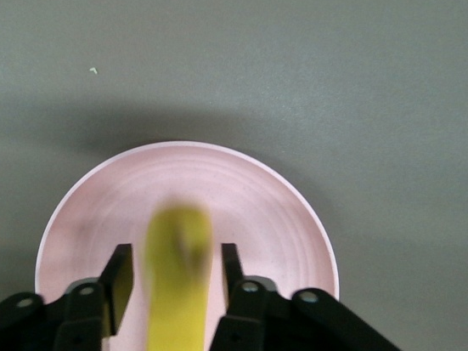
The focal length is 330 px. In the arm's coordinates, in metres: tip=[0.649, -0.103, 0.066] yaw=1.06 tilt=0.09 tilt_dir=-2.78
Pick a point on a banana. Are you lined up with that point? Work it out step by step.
Banana: at (177, 279)
Spot straight below the gripper: (186, 234)
Offset right in the picture ≈ -0.005 m
Offset up in the picture ≈ -0.024 m
Picture right, in the arm's axes = (cos(yaw), sin(yaw)) = (cos(1.06), sin(1.06)) = (0.489, 0.872)
Picture up, in the arm's axes = (-sin(yaw), cos(yaw)) = (-0.872, 0.489)
Move = offset right × picture right + offset up × picture up = -0.005 × (0.489, 0.872) + (-0.024) × (-0.872, 0.489) = (0.018, -0.016) m
Target = tip + move = (0.649, -0.103) + (0.018, -0.016) = (0.667, -0.119) m
Distance to move = √(0.018² + (-0.016)²) = 0.024 m
Lined up (within 0.02 m)? 0.024 ≥ 0.02, so no
